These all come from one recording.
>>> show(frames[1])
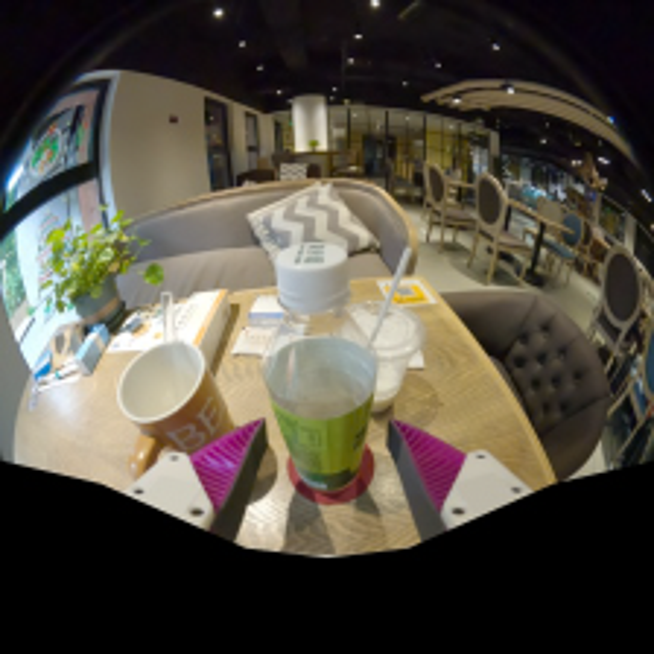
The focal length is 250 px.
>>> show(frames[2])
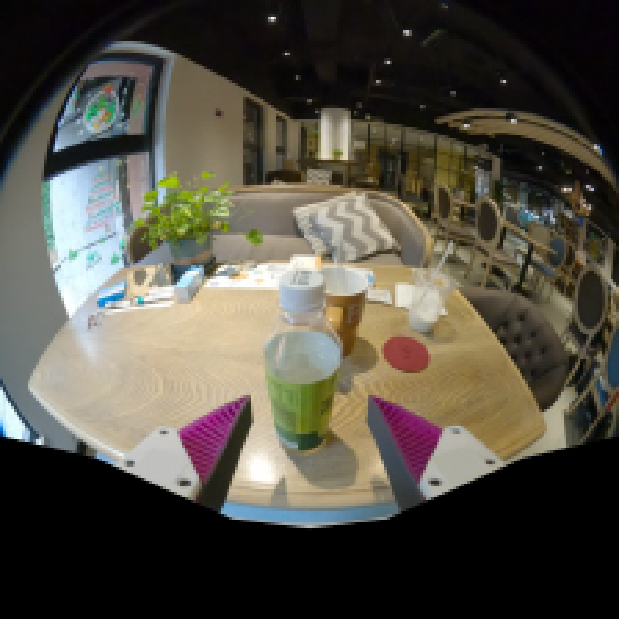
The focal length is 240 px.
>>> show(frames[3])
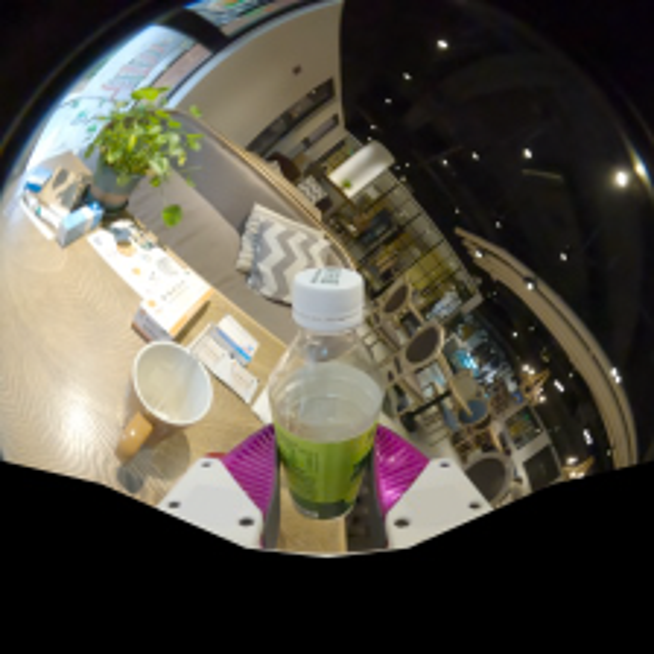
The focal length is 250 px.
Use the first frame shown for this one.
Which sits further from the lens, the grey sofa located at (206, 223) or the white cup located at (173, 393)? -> The grey sofa.
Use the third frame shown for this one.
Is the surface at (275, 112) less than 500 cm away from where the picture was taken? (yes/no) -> Yes.
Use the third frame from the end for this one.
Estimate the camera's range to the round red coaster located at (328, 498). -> 20.8 cm.
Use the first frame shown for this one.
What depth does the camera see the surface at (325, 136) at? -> 385.4 cm.
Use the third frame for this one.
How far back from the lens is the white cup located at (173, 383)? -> 24.6 cm.
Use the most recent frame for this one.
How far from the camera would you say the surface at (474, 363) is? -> 495.9 cm.
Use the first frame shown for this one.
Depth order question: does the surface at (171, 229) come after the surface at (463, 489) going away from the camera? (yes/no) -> Yes.
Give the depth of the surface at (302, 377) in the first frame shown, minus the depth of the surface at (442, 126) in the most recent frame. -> -240.4 cm.
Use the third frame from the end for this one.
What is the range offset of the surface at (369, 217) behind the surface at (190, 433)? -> 101.8 cm.
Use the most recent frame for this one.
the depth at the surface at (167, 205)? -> 40.3 cm.
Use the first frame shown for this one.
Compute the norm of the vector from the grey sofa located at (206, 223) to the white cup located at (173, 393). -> 134.1 cm.
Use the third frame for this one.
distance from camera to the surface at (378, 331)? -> 294.9 cm.
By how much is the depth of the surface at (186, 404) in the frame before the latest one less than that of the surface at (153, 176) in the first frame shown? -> 125.0 cm.
